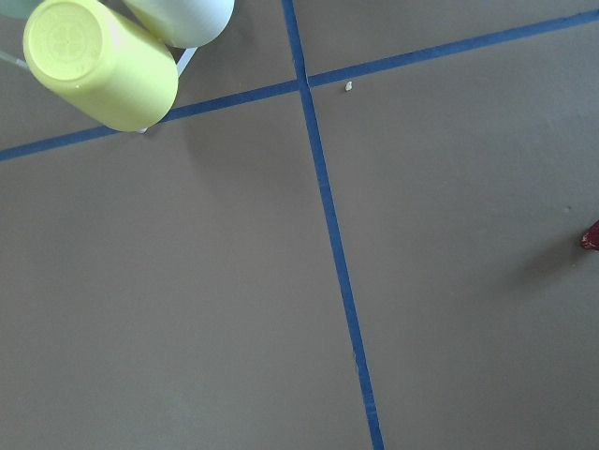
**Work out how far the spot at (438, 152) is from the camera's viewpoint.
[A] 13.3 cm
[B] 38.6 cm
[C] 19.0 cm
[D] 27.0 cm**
[B] 38.6 cm

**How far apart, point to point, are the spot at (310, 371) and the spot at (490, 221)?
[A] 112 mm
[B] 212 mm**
[B] 212 mm

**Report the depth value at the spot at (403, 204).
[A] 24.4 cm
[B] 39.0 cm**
[B] 39.0 cm

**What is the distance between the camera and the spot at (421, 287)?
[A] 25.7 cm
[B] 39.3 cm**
[B] 39.3 cm

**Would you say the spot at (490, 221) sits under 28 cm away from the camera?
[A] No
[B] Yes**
[A] No

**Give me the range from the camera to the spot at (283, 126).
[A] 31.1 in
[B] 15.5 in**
[B] 15.5 in

